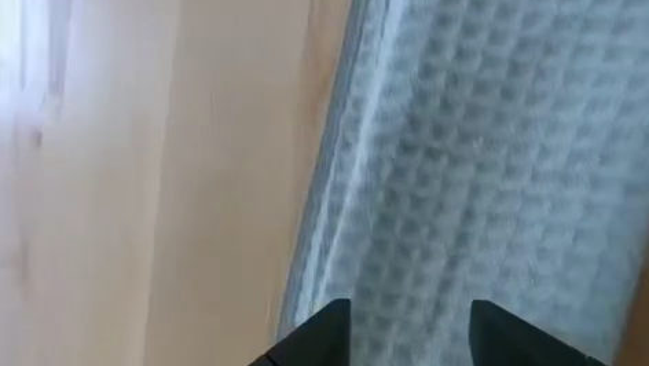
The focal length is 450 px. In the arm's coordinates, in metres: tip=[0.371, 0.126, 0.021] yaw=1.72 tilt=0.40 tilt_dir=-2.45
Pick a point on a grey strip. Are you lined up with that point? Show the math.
Grey strip: at (410, 351)
Going straight down, the gripper lands at: (427, 309)
Offset right in the picture ≈ -0.005 m
Offset up in the picture ≈ -0.012 m
Picture right, in the arm's axes = (cos(yaw), sin(yaw)) = (cos(1.72), sin(1.72)) = (-0.149, 0.989)
Picture up, in the arm's axes = (-sin(yaw), cos(yaw)) = (-0.989, -0.149)
Move = offset right · picture right + offset up · picture up = -0.005 · (-0.149, 0.989) + (-0.012) · (-0.989, -0.149) = (0.013, -0.003) m
New position = tip + move = (0.371, 0.126) + (0.013, -0.003) = (0.384, 0.123) m
Distance to move = √(0.013² + (-0.003)²) = 0.013 m
Lined up (within 0.02 m)? 0.013 < 0.02, so yes
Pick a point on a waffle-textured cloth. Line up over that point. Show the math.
Waffle-textured cloth: at (483, 187)
Going straight down, the gripper lands at: (427, 309)
Offset right in the picture ≈ 0.016 m
Offset up in the picture ≈ 0.035 m
Picture right, in the arm's axes = (cos(yaw), sin(yaw)) = (cos(1.72), sin(1.72)) = (-0.149, 0.989)
Picture up, in the arm's axes = (-sin(yaw), cos(yaw)) = (-0.989, -0.149)
Move = offset right · picture right + offset up · picture up = 0.016 · (-0.149, 0.989) + 0.035 · (-0.989, -0.149) = (-0.037, 0.011) m
New position = tip + move = (0.371, 0.126) + (-0.037, 0.011) = (0.334, 0.137) m
Distance to move = √((-0.037)² + 0.011²) = 0.039 m
Lined up before moving (within 0.02 m)? 0.039 ≥ 0.02, so no
